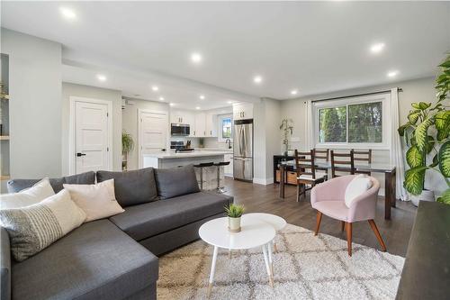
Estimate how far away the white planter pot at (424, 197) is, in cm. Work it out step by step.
Endpoints: (410, 201), (434, 193)
Physical size ≈ 40.6 cm
Size in pixels = √((434 − 410)² + (201 − 193)²) = 25 px
Focal length ≈ 210 px
Depth = focal length × physical size / size in pixels = 210 × 40.6 / 25 = 341.0 cm
